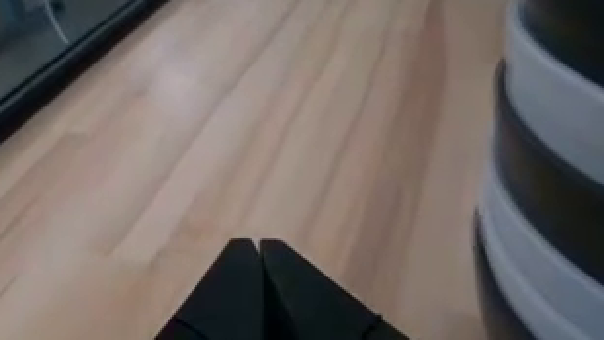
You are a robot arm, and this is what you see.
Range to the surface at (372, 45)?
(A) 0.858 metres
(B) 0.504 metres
(B) 0.504 metres
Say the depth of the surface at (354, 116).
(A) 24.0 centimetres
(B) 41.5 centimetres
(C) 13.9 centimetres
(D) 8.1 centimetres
(B) 41.5 centimetres
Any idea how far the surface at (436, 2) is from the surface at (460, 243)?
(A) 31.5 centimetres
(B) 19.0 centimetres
(A) 31.5 centimetres
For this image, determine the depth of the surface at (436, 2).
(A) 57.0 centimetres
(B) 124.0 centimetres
(A) 57.0 centimetres
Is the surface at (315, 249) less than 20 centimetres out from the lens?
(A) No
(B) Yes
(A) No
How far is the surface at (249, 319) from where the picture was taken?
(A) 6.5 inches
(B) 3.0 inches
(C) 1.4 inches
(B) 3.0 inches
